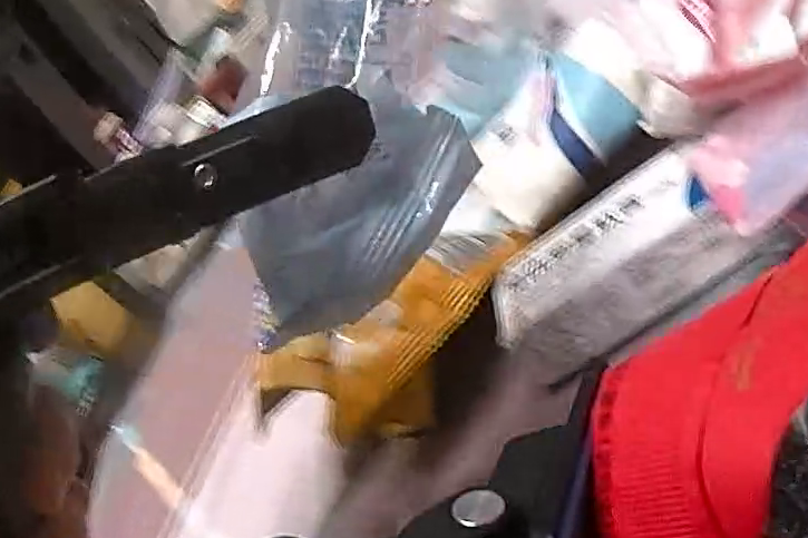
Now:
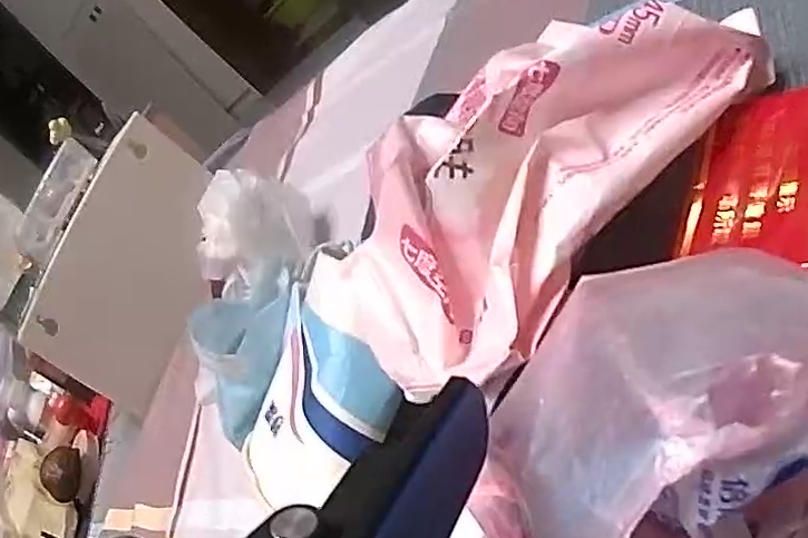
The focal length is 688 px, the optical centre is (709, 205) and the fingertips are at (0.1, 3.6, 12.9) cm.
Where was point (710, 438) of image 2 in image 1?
out of view
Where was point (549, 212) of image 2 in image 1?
[807, 5]
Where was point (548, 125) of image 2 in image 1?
out of view
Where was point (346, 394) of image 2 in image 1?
[589, 117]
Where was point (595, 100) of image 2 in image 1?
out of view
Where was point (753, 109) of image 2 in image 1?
out of view
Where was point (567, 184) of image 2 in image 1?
out of view
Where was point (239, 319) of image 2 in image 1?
[479, 62]
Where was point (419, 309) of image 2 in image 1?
[683, 47]
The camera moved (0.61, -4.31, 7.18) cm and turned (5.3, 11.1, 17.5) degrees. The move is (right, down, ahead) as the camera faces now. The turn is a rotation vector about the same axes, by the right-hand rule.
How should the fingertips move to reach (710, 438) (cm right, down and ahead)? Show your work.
In image 1: out of view, so can't triangulate
Depth ≈ 9.3 cm
Right of the camera ≈ 0.0 cm
Down from the camera ≈ 3.3 cm
From the fingertips = (right, down, depth) − fingertips = (0.0, 3.3, 9.3) − (0.1, 3.6, 12.9) = (-0.1, -0.3, -3.6) cm
Between the fingers? maybe
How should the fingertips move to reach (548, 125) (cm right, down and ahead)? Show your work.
In image 1: out of view, so can't triangulate
Depth ≈ 16.4 cm
Right of the camera = (x − centre x) × depth ÷ focal length = (548 − 709) × 16.4 ÷ 688 = -3.8 cm
Down from the camera = (y − centre y) × depth ÷ focal length = (125 − 205) × 16.4 ÷ 688 = -1.9 cm
From the fingertips = (right, down, depth) − fingertips = (-3.8, -1.9, 16.4) − (0.1, 3.6, 12.9) = (-3.9, -5.5, 3.5) cm
Between the fingers? no
